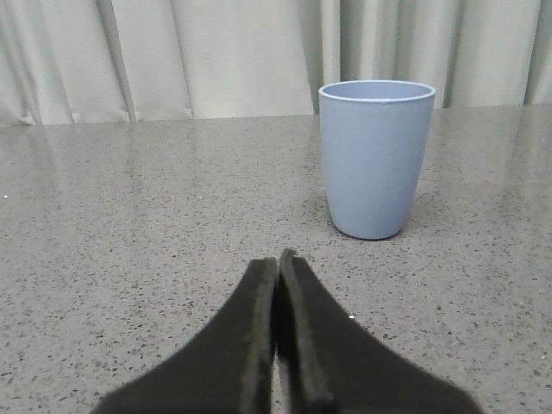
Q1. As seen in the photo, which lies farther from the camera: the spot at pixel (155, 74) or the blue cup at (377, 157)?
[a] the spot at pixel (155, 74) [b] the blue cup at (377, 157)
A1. a

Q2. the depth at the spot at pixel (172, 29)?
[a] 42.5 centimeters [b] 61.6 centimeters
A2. b

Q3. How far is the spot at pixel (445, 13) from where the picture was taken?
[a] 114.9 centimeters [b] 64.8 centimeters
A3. b

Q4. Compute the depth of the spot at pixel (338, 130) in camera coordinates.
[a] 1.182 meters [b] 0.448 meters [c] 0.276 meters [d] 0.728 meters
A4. c

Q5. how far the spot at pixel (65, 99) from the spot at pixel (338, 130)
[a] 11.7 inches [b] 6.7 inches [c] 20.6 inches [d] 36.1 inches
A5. c

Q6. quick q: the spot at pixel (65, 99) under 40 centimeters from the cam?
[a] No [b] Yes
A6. a

